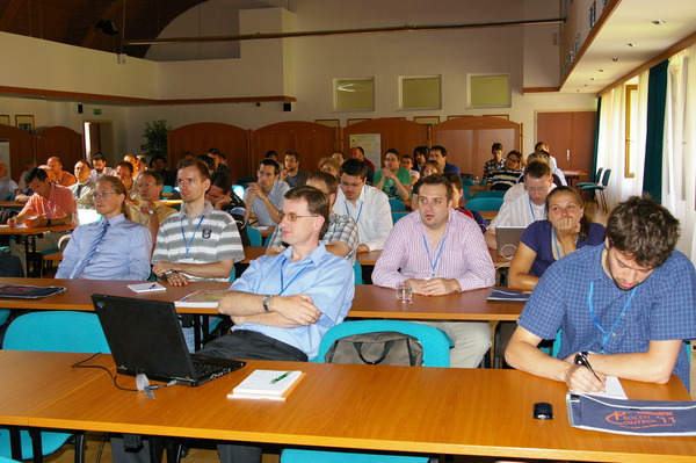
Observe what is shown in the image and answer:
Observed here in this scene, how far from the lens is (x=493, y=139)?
16750mm

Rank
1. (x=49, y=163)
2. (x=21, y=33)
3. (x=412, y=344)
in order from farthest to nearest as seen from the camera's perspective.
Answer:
1. (x=21, y=33)
2. (x=49, y=163)
3. (x=412, y=344)

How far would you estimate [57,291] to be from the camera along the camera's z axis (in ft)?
13.2

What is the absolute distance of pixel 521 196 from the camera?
5617mm

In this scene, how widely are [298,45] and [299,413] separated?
16753mm

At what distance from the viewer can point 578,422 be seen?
2039 mm

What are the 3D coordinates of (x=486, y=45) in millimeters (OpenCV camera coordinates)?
(3442, -4609, 16953)

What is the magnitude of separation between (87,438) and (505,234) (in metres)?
3.01

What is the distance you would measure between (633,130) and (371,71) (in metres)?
6.78

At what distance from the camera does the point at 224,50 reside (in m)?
18.6

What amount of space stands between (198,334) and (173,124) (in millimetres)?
15765

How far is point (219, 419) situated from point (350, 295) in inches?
50.0

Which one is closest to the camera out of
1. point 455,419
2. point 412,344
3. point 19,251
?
point 455,419

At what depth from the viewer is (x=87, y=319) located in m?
3.08

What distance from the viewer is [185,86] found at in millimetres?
17859

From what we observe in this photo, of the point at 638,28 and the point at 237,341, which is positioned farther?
the point at 638,28

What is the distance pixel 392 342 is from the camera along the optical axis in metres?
2.77

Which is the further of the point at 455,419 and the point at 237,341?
the point at 237,341

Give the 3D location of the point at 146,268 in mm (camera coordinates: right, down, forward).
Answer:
(-1376, 254, 4668)

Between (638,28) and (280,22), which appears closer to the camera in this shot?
(638,28)

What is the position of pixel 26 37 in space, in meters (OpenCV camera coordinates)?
(-6.15, -3.70, 13.04)

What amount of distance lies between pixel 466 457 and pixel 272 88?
14.8 m

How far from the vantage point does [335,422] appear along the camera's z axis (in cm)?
210
